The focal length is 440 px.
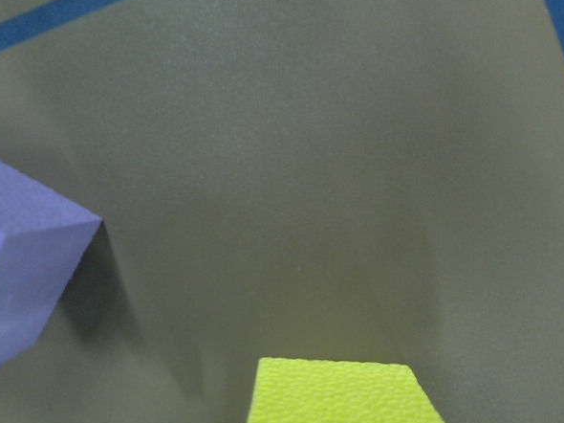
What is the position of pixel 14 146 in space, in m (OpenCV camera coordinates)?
(-0.109, -0.026, 0.180)

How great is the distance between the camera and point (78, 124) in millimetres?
179

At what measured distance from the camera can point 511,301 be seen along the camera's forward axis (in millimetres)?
182

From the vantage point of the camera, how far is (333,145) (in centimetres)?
17.8

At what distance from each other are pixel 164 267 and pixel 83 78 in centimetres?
8.3

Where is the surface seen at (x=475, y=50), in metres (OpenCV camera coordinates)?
(0.077, -0.064, 0.175)

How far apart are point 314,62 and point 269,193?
0.06 metres

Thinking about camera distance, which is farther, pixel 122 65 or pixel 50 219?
pixel 122 65

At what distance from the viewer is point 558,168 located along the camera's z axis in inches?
7.00

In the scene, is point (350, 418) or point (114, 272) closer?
point (350, 418)

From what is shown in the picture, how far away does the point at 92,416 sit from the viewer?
188 mm

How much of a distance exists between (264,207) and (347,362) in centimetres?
7.4

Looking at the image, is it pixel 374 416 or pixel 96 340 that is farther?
pixel 96 340

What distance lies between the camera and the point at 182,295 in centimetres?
18.4

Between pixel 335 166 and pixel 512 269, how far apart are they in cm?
8.5

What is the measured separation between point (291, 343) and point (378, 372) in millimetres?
37

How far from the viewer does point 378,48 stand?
0.575 feet

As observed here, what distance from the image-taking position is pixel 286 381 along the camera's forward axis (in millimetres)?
164

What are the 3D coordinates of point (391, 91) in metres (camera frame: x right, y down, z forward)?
(0.044, -0.048, 0.176)

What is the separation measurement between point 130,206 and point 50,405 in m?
0.09

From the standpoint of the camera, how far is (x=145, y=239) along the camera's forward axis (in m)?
0.18
